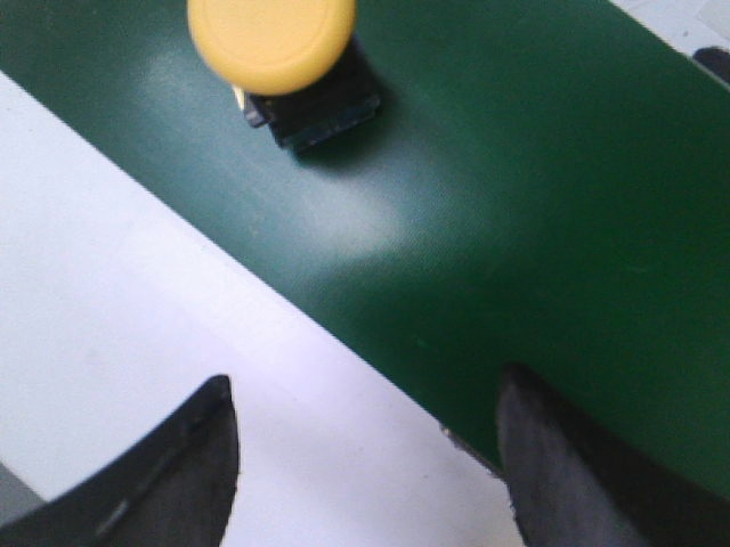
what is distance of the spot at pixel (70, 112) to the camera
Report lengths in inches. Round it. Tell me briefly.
Depth: 8 inches.
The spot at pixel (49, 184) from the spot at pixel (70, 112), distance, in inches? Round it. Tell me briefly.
Close to 3 inches.
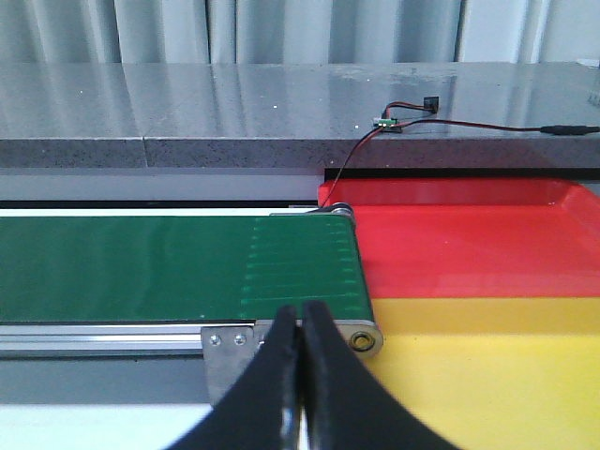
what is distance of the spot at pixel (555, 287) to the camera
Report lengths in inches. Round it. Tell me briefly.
Depth: 17 inches.
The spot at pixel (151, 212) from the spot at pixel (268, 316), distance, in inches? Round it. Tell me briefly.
Close to 14 inches.
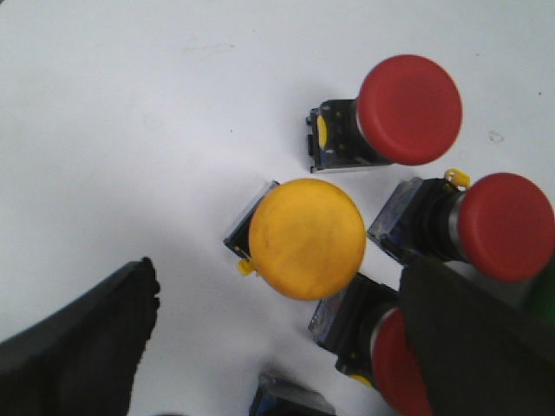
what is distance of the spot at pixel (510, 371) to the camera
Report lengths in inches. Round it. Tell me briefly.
Depth: 3 inches.
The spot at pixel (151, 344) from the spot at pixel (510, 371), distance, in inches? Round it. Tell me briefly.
Close to 6 inches.
